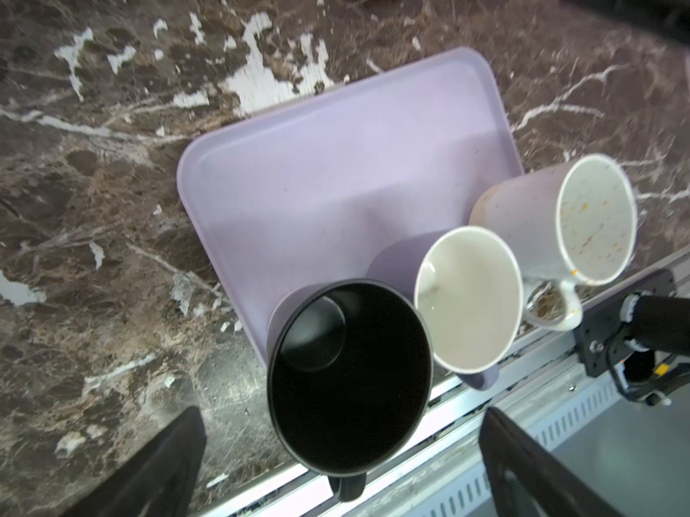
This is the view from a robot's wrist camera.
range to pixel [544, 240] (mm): 211
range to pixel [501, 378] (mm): 311
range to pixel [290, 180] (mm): 232
